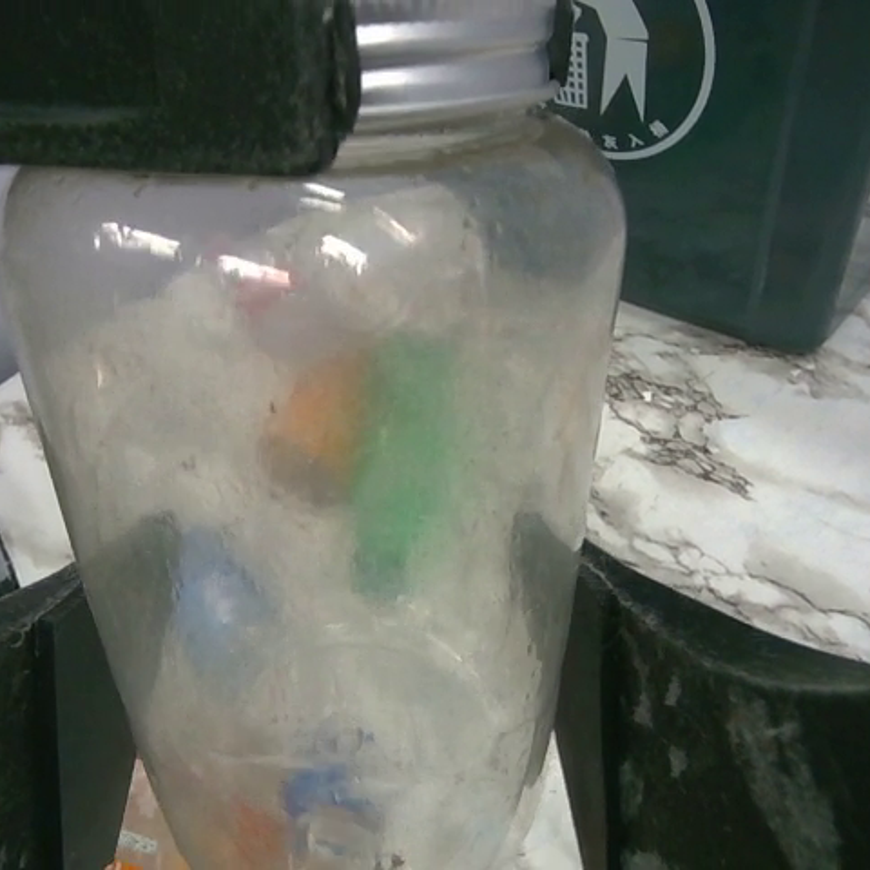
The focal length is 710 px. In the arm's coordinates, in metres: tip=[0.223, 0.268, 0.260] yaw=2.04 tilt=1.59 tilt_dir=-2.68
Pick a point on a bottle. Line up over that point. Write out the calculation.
Bottle: pixel (348, 397)
Where the gripper would land: (515, 820)
Offset right in the image ≈ 0.024 m (measured parallel to the ground, though from here the point appears left of the landing spot)
Offset up in the image ≈ -0.037 m (measured parallel to the ground, though from here the point appears above the landing spot)
Image right, in the arm's axes = (cos(yaw), sin(yaw)) = (cos(2.04), sin(2.04)) = (-0.452, 0.892)
Image up, in the arm's axes = (-sin(yaw), cos(yaw)) = (-0.892, -0.452)
Move = offset right · image right + offset up · image up = 0.024 · (-0.452, 0.892) + (-0.037) · (-0.892, -0.452) = (0.022, 0.038) m
New position = tip + move = (0.223, 0.268) + (0.022, 0.038) = (0.245, 0.306) m
Length of the move = √(0.022² + 0.038²) = 0.044 m
Lined up to begin with (within 0.02 m)? 0.044 ≥ 0.02, so no
